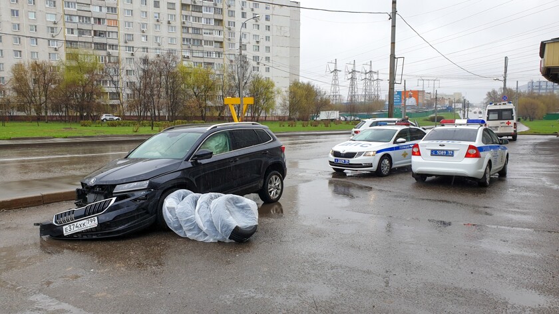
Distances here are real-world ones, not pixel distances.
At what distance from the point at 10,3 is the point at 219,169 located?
8586cm

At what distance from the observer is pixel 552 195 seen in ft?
30.8

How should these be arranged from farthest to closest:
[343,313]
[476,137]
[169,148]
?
[476,137] > [169,148] > [343,313]

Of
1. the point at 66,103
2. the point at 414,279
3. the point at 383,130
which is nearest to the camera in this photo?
the point at 414,279

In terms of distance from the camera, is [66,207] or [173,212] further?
[66,207]

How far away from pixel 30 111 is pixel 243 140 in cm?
7082

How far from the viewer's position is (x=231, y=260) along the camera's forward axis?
5.02 metres

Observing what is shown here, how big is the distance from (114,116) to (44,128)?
3349cm

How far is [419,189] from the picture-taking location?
1021 cm

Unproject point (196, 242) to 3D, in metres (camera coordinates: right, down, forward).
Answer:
(-1.16, 1.20, 5.73)

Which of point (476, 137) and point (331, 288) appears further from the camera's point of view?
point (476, 137)

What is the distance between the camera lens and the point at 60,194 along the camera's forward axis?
28.3ft

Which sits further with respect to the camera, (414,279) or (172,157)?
(172,157)

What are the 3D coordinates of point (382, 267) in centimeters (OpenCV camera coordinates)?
(122, 130, 483)

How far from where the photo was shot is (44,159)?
1582 cm

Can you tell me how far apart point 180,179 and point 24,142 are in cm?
2192

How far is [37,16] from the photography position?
75.3 meters

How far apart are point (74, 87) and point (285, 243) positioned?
66885 mm

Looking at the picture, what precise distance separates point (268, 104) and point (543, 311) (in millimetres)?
75589

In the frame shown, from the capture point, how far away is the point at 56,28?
3044 inches

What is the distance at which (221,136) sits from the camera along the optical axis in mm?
7570

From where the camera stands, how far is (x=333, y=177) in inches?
487

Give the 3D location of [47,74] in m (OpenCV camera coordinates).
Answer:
(-38.07, -13.49, 67.31)
